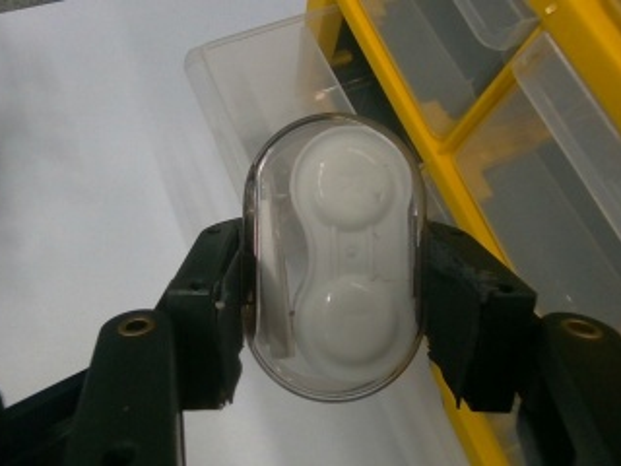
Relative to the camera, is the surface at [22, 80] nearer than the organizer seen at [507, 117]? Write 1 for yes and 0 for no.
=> 0
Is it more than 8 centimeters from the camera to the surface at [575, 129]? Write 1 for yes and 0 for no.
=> 1
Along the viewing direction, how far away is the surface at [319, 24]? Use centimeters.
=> That's 26.3 centimeters.
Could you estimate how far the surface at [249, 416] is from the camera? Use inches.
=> 10.9 inches or so.
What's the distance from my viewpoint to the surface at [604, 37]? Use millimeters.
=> Approximately 122 millimeters.
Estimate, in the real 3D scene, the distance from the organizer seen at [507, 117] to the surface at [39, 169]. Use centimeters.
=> About 32.0 centimeters.
